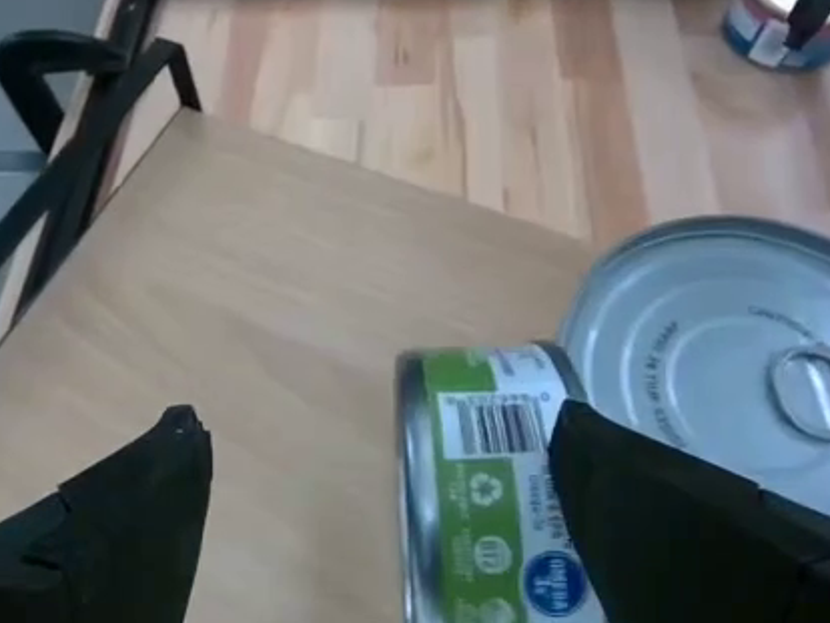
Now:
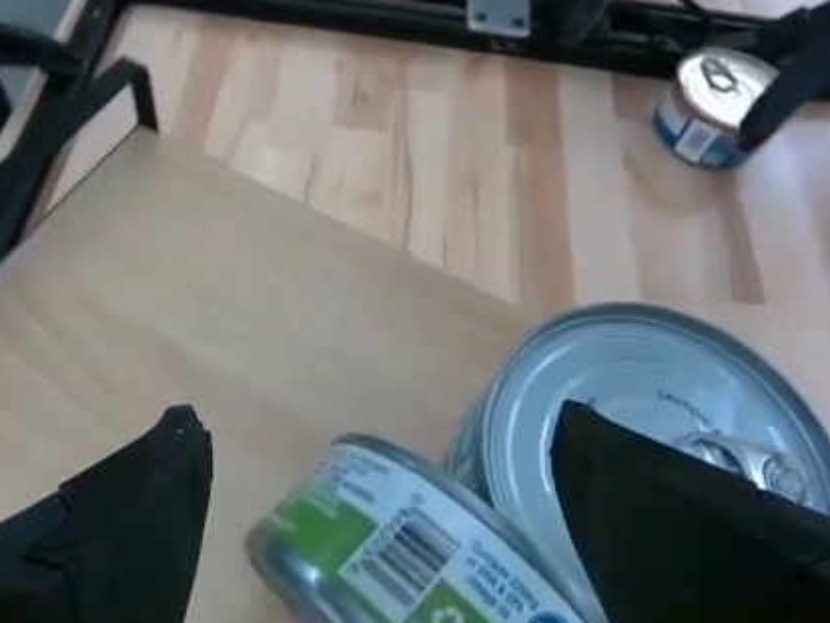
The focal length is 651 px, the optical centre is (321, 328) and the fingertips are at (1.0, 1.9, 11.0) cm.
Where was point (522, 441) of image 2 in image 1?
[601, 367]
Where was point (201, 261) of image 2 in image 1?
[258, 231]
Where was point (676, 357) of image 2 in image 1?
[768, 270]
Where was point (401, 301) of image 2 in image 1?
[465, 246]
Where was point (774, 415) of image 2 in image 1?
out of view
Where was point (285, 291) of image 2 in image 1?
[345, 251]
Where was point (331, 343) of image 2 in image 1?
[396, 297]
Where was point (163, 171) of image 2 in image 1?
[210, 150]
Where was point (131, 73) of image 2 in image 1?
[167, 52]
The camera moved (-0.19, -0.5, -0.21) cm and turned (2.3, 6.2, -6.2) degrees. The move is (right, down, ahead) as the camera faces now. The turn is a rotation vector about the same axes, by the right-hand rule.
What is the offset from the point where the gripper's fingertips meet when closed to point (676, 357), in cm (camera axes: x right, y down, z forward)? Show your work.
In image 1: (768, 270)
Lens distortion: small, but the shift is too small to rely on once the turn is undone
Depth by eye ≈ 16.3 cm
Right of the camera = (x - centre x) * depth / focal length = (676 - 321) * 16.3 / 651 = 8.9 cm
Down from the camera = (y - centre y) * depth / focal length = (357 - 328) * 16.3 / 651 = 0.7 cm
From the fingertips = (right, down, depth) - fingertips = (8.9, 0.7, 16.3) - (1.0, 1.9, 11.0) = (7.9, -1.2, 5.3) cm
Would the fingertips close on that exact spot? no
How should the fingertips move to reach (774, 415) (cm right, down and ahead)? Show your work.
In image 1: out of view, so can't triangulate
Depth by eye ≈ 15.5 cm
Right of the camera ≈ 11.0 cm
Down from the camera ≈ 2.1 cm
From the fingertips = (right, down, depth) - fingertips = (11.0, 2.1, 15.5) - (1.0, 1.9, 11.0) = (10.0, 0.2, 4.5) cm
Would the fingertips close on that exact spot? no
